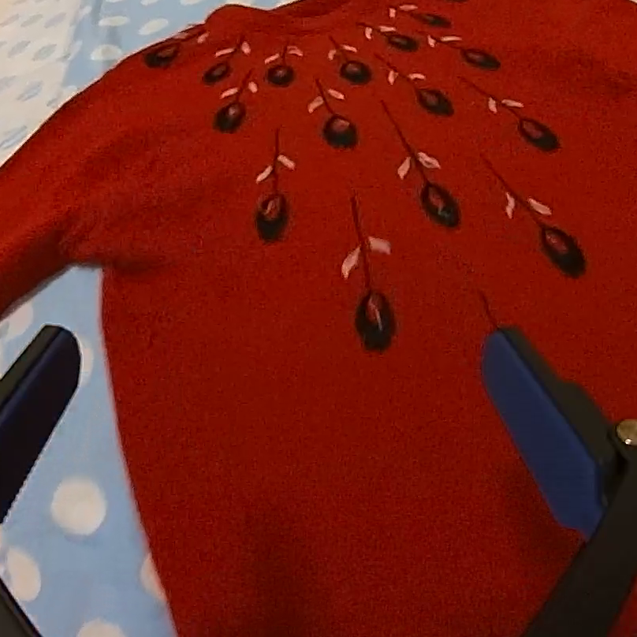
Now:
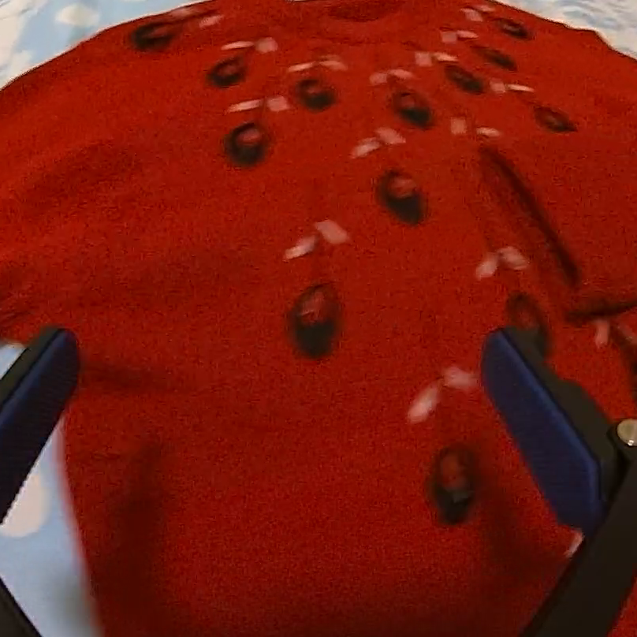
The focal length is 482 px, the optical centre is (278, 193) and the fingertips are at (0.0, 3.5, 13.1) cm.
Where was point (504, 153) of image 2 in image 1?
[430, 89]
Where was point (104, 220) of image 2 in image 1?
[134, 180]
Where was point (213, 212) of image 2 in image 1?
[208, 163]
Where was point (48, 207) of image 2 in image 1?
[95, 180]
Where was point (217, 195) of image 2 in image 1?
[210, 152]
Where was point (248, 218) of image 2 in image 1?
[230, 163]
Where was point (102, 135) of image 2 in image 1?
[128, 127]
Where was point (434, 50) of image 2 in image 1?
[378, 24]
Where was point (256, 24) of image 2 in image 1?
[237, 33]
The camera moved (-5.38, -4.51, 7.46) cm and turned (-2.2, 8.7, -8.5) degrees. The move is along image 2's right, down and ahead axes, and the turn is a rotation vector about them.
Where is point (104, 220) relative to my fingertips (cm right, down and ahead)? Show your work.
Match in image 1: (134, 180)
Lens distortion: small
Corrected for the turn = (134, 180) rotated by (2.2, -8.7, 8.5) degrees = (55, 132)
Disparity in y = 132 - 220 = -88 px
Pixels from centre = 132 - 193 = -61 px
Depth = (focal length * move down - pixels from centre * move ahead) / disparity = (482 * (-4.51) - (-61) * 7.46) / (-88) = (-2173.82 - (-455.06)) / (-88) = -1718.76 / (-88) = 19.5 cm
Right of the camera: about -7.4 cm
Down from the camera: about 1.1 cm
Offset = (right, down, depth) - fingertips = (-7.4, 1.1, 19.5) - (0.0, 3.5, 13.1) = (-7.4, -2.4, 6.4) cm
Between the fingers? no
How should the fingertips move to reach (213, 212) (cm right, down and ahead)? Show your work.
Match in image 1: (208, 163)
Lens distortion: small
Corrected for the turn = (208, 163) rotated by (2.2, -8.7, 8.5) degrees = (138, 127)
Disparity in y = 127 - 212 = -85 px
Pixels from centre = 127 - 193 = -66 px
Depth = (focal length * move down - pixels from centre * move ahead) / disparity = (482 * (-4.51) - (-66) * 7.46) / (-85) = (-2173.82 - (-492.36)) / (-85) = -1681.46 / (-85) = 19.8 cm
Right of the camera = (x - centre x) * depth / focal length = (213 - 278) * 19.8 / 482 = -2.7 cm
Down from the camera = (y - centre y) * depth / focal length = (212 - 193) * 19.8 / 482 = 0.8 cm
Offset = (right, down, depth) - fingertips = (-2.7, 0.8, 19.8) - (0.0, 3.5, 13.1) = (-2.7, -2.7, 6.7) cm
Between the fingers? no
